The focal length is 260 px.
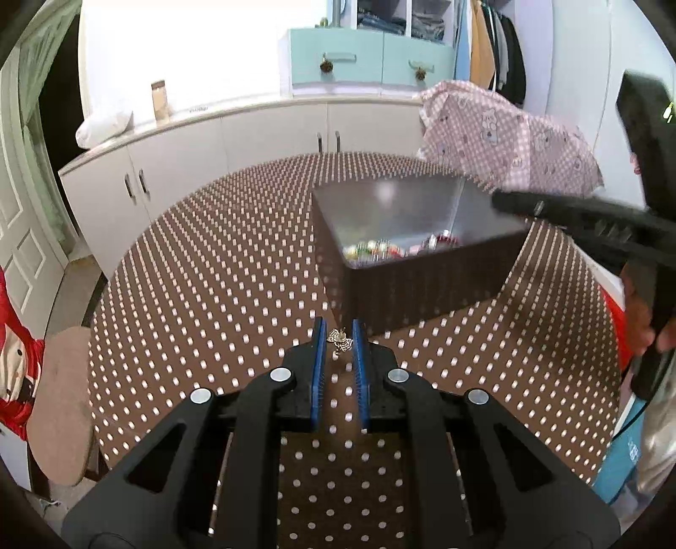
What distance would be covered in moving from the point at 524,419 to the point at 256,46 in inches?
58.22

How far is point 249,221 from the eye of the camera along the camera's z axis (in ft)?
0.90

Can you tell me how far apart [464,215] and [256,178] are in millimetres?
292

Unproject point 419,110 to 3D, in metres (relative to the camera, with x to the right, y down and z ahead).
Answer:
(0.326, -0.616, 0.909)

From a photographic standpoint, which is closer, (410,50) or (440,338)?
(440,338)

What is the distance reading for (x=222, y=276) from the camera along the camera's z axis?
0.21 metres

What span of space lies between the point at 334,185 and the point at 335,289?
81mm

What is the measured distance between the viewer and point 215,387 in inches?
5.26

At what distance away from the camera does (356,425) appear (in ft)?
0.40

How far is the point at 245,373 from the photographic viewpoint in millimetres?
143

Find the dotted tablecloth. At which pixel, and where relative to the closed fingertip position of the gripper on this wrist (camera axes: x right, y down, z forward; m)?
(211, 296), offset (-0.102, -0.007, 0.060)

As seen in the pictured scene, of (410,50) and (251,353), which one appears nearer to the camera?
(251,353)

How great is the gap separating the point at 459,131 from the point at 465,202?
0.85 m

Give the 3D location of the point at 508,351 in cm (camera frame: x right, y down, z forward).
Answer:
(12.2, 6.5, 15.1)

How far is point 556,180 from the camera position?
717mm

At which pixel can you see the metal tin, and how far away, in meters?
[423, 279], 0.141 meters

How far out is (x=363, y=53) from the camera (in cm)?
78.3

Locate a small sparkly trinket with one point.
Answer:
[340, 340]

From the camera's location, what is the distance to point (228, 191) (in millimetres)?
331

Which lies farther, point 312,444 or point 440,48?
point 440,48
